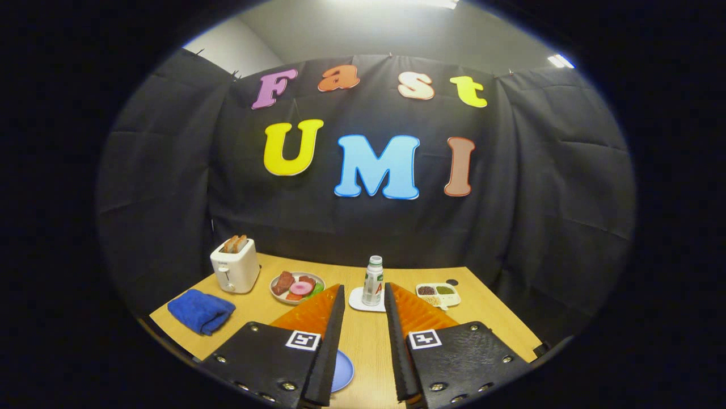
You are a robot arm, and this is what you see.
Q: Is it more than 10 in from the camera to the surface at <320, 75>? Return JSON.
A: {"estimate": true}
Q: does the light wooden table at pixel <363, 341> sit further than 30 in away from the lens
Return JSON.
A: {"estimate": false}
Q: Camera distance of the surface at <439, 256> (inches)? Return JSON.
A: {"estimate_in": 30.4}
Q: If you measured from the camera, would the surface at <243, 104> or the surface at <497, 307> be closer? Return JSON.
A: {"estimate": "surface at <497, 307>"}
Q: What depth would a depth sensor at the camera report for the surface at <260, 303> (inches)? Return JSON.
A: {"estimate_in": 18.0}
